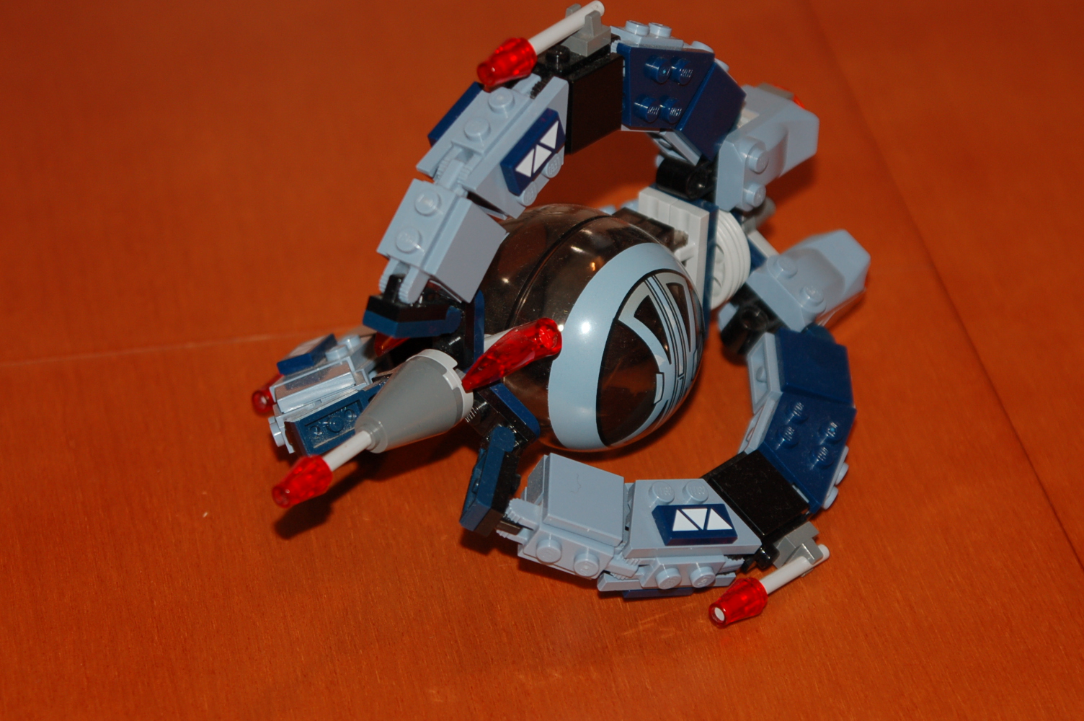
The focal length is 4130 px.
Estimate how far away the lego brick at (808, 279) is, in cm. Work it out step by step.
Opposite edges: (773, 312), (855, 240)
True size: about 2.3 cm
Apparent size = sqrt((855 - 773)^2 + (312 - 240)^2) = 109 px
Distance from the camera = focal length * true size / apparent size = 4130 * 2.3 / 109 = 87.1 cm
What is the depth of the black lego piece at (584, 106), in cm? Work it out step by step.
Opposite edges: (567, 48), (567, 153)
True size: about 2.1 cm
Apparent size = 153 - 48 = 105 px
Distance from the camera = focal length * true size / apparent size = 4130 * 2.1 / 105 = 82.6 cm
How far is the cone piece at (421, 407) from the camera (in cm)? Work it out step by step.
Opposite edges: (357, 432), (458, 374)
True size: about 2.3 cm
Apparent size = sqrt((458 - 357)^2 + (432 - 374)^2) = 116 px
Distance from the camera = focal length * true size / apparent size = 4130 * 2.3 / 116 = 81.9 cm
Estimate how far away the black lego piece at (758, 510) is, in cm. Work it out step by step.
Opposite edges: (729, 459), (772, 562)
True size: about 2.3 cm
Apparent size = sqrt((772 - 729)^2 + (562 - 459)^2) = 112 px
Distance from the camera = focal length * true size / apparent size = 4130 * 2.3 / 112 = 84.8 cm
